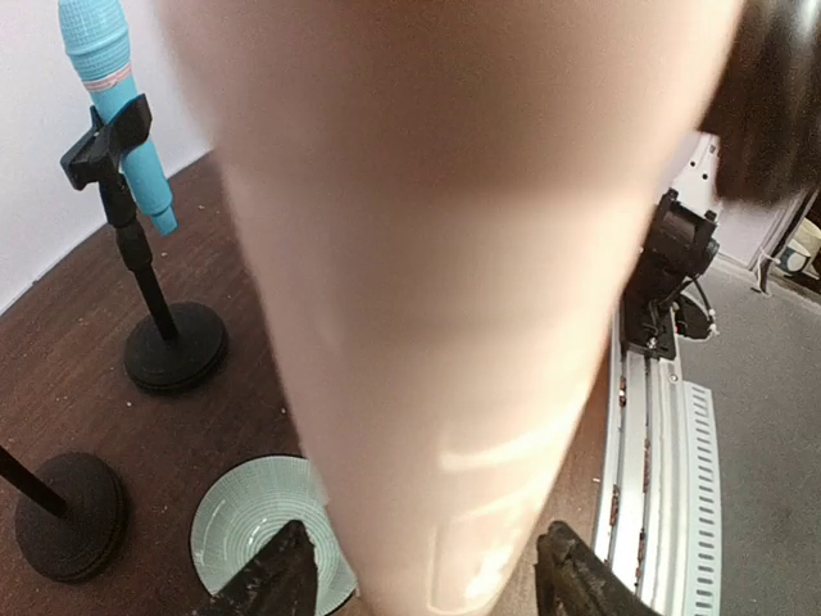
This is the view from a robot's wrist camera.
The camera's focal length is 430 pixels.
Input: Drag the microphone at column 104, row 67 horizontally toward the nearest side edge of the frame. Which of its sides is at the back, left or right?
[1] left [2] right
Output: [2] right
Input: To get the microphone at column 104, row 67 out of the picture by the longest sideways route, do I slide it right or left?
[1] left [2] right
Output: [2] right
